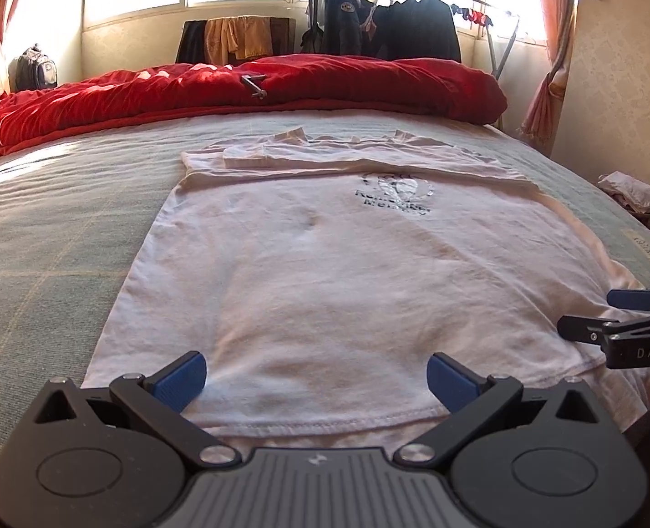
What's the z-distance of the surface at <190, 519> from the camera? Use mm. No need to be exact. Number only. 40
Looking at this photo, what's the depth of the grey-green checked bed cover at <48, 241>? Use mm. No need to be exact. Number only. 235
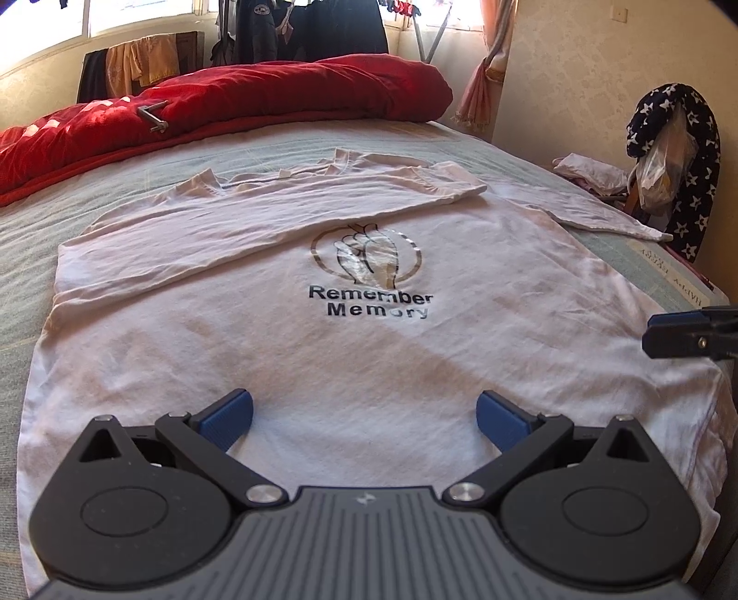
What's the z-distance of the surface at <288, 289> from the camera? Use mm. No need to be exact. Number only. 202
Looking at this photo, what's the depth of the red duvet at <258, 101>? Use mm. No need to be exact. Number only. 594
